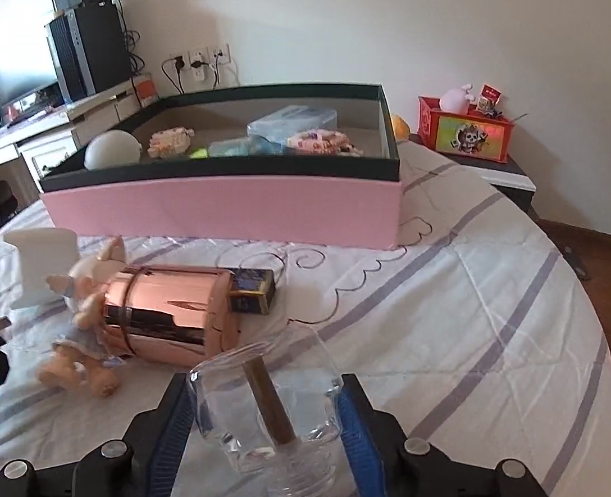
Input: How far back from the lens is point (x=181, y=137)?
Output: Measured from the camera, point (x=181, y=137) is 34.5cm away.
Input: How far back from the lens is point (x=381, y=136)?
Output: Measured from the camera, point (x=381, y=136) is 33.9cm away.
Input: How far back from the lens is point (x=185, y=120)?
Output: Measured from the camera, point (x=185, y=120) is 41.5cm away.
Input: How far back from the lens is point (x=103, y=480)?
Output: Measured from the camera, point (x=103, y=480) is 5.1cm away.
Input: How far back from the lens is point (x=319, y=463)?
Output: Measured from the camera, point (x=319, y=463) is 9.4cm away.
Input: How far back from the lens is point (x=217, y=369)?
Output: Measured from the camera, point (x=217, y=369) is 10.6cm away.
